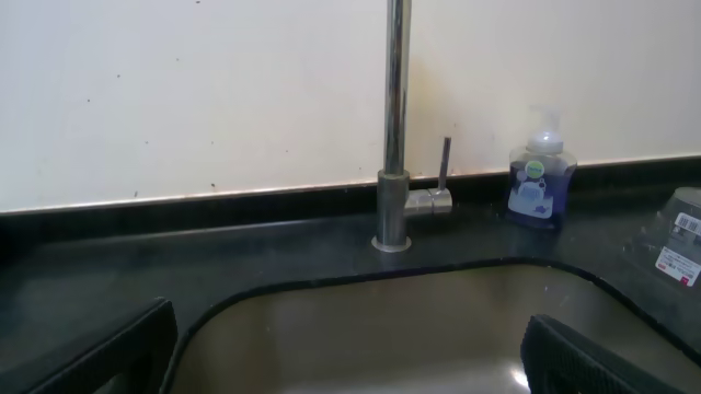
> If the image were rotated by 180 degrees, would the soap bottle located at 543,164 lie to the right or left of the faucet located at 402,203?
left
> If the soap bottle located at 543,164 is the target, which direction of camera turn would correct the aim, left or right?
right
